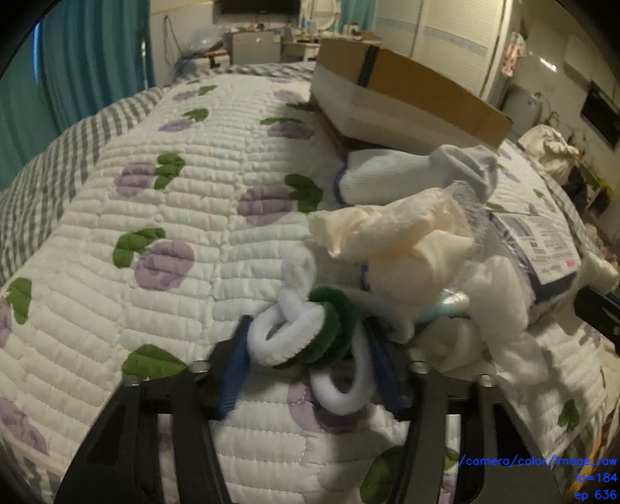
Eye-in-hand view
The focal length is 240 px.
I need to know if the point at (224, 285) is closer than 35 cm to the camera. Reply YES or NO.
YES.

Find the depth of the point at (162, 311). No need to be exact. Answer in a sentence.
The depth is 13 cm.

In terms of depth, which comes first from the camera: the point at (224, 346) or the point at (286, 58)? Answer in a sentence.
Pretty sure it's the point at (224, 346).

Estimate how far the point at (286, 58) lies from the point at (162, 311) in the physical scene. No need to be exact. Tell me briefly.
Best guess: 220 cm.

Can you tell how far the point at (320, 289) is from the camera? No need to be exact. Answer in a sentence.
The depth is 11 cm.

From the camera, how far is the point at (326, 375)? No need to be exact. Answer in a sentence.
It's 10 cm away.

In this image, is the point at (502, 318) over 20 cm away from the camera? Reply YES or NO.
NO.

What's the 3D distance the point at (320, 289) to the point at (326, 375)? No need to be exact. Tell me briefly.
Estimated: 4 cm.

